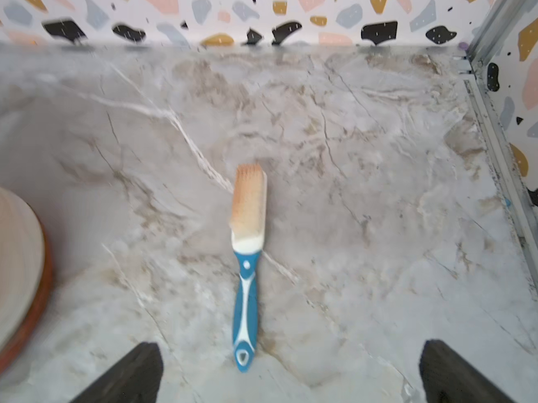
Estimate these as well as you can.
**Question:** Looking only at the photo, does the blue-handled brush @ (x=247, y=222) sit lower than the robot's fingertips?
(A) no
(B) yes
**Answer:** (A)

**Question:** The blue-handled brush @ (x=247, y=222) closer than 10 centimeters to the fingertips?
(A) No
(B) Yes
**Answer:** (A)

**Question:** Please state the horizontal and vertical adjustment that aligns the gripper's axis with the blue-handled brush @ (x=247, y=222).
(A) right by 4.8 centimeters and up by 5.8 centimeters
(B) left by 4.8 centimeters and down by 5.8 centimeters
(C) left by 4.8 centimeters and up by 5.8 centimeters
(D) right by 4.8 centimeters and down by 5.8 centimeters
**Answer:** (B)

